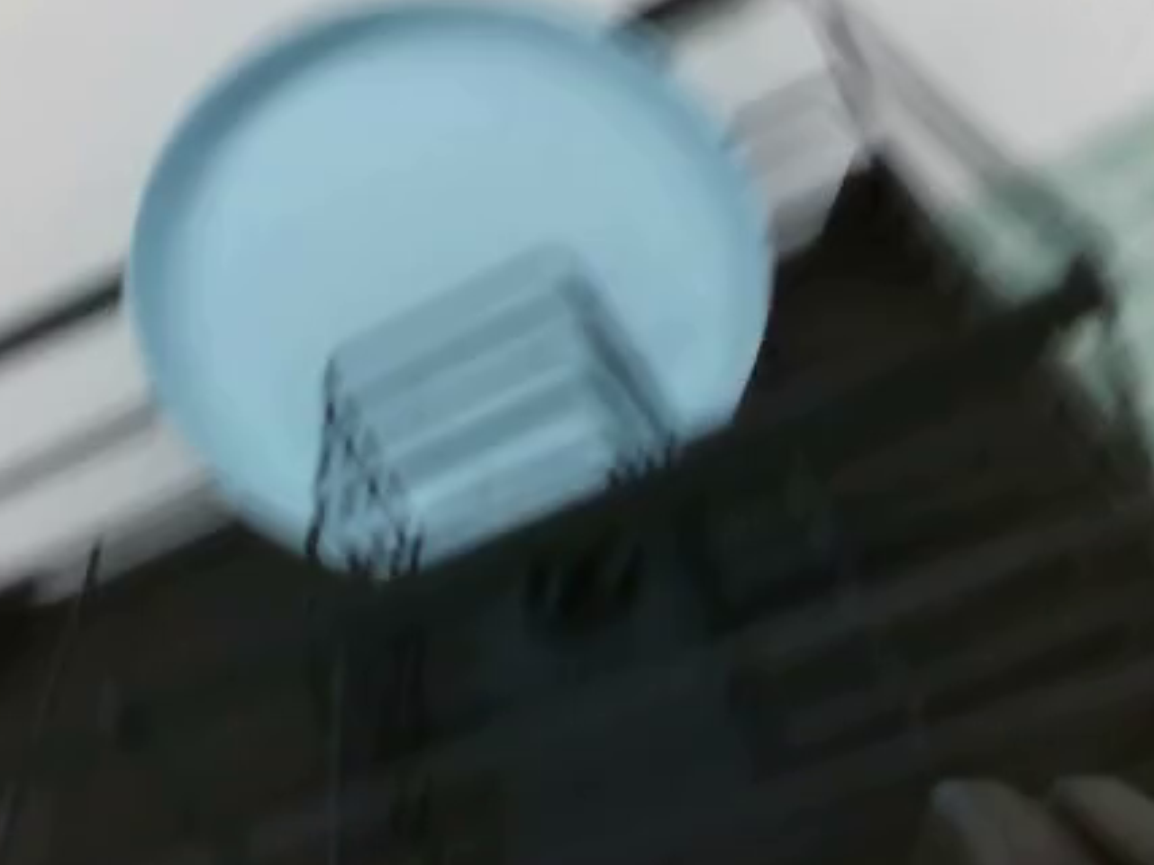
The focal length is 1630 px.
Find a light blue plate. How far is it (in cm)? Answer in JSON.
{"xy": [444, 233], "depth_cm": 50.7}
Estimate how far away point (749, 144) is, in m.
0.601
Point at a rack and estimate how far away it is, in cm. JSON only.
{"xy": [414, 777], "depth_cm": 47.0}
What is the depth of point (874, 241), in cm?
58.1
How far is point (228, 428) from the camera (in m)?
0.528
